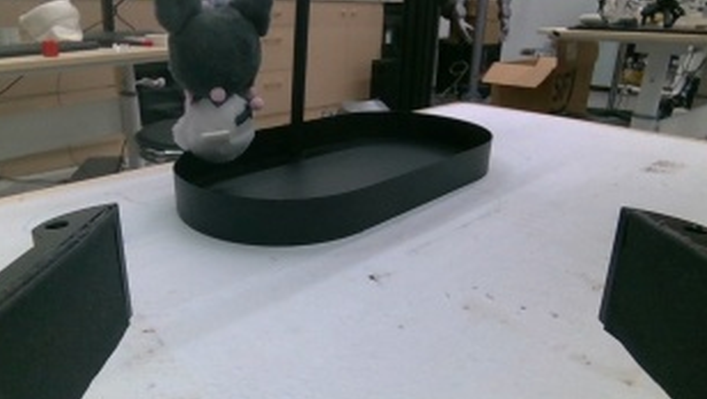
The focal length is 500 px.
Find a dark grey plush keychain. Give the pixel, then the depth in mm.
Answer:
(212, 63), 318 mm

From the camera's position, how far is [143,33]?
1810 mm

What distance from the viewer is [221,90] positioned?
0.328 m

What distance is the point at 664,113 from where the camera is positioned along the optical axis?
2327mm

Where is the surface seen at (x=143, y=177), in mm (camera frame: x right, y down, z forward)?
(-173, -18, 398)

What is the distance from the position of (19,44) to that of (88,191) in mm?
1298

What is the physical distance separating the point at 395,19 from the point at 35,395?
373.7 centimetres

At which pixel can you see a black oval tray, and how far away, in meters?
(333, 209), 0.299 meters

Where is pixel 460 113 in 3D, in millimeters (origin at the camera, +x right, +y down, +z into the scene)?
(141, -115, 679)

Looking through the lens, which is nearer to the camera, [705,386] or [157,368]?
[705,386]

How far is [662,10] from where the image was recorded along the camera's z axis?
1990 mm

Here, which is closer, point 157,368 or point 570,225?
point 157,368

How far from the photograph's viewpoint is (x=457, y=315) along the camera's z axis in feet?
0.782

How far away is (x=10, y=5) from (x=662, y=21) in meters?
2.446

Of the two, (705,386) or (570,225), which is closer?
(705,386)

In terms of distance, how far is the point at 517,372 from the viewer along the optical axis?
0.667 feet

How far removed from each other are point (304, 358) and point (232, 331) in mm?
37

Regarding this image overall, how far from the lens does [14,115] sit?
1583mm

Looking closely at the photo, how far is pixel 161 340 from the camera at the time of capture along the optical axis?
0.209 m
